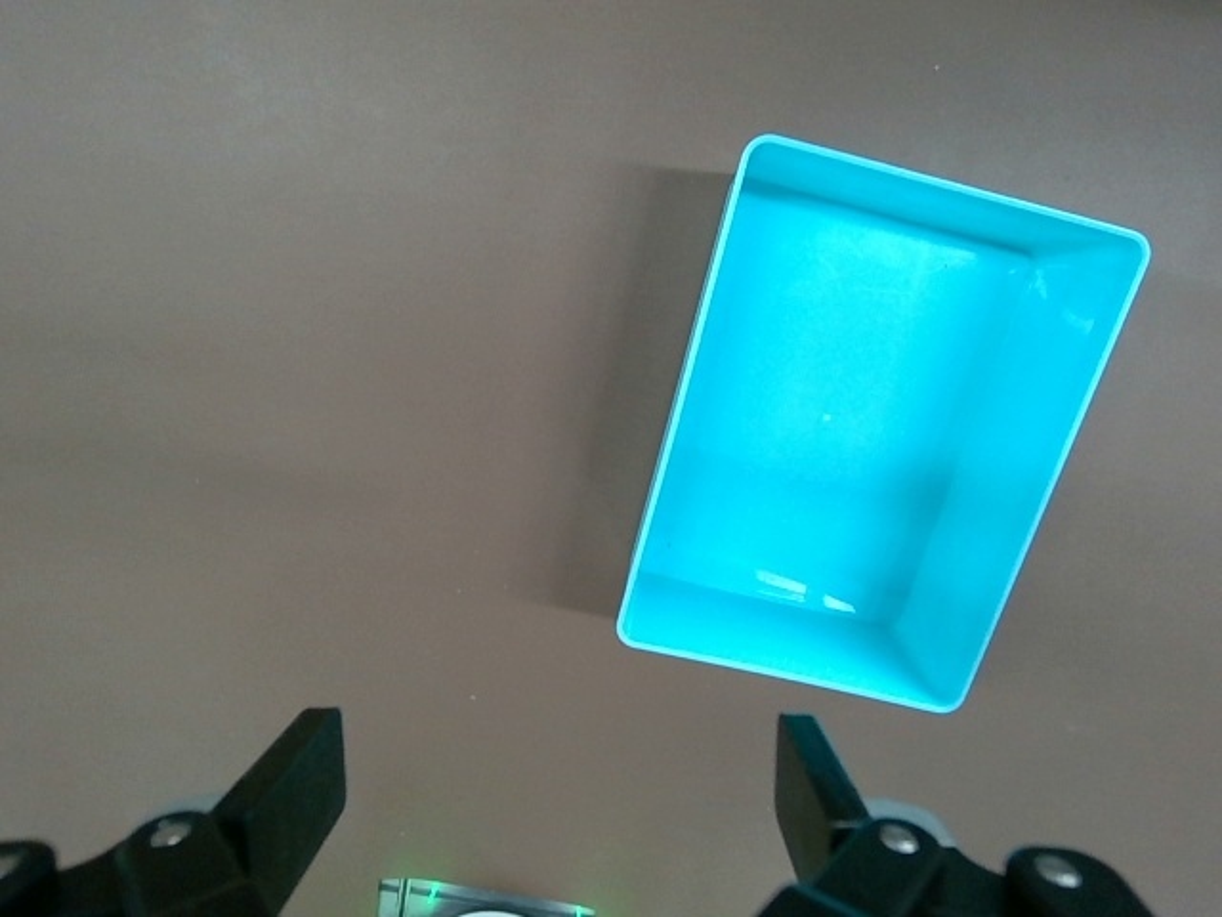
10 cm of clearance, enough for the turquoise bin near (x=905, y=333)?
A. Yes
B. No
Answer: B
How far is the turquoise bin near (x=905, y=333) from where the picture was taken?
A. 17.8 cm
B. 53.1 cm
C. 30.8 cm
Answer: B
